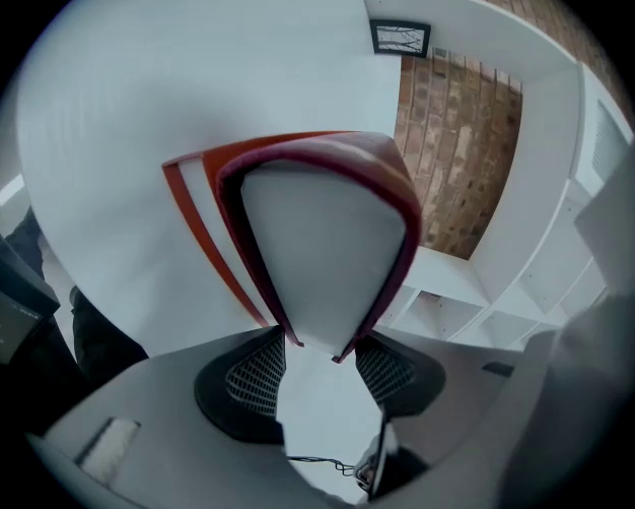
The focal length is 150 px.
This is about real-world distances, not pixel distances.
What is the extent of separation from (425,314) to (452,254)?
299mm

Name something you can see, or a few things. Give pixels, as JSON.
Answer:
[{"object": "red book", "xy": [202, 221]}]

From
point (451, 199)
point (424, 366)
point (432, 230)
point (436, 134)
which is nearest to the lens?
point (424, 366)

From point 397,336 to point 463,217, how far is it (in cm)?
69.3

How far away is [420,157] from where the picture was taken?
0.430 meters

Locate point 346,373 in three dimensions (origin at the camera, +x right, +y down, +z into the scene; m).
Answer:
(0.137, 0.576, 0.636)

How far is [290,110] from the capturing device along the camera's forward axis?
97 mm

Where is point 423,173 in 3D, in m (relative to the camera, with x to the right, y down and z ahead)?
(0.386, -0.295, 0.454)

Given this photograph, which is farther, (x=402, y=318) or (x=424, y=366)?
(x=402, y=318)

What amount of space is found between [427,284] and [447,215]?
331 mm

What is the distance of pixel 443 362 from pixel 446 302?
0.728 m

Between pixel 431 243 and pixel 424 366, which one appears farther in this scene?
pixel 431 243

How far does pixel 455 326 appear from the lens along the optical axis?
0.421 m

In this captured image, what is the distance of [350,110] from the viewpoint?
0.641 feet

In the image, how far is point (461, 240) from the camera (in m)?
0.510

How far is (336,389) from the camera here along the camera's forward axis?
1.865 feet

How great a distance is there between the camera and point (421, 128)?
37.2 centimetres

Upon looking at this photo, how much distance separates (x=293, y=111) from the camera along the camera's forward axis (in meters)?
0.101
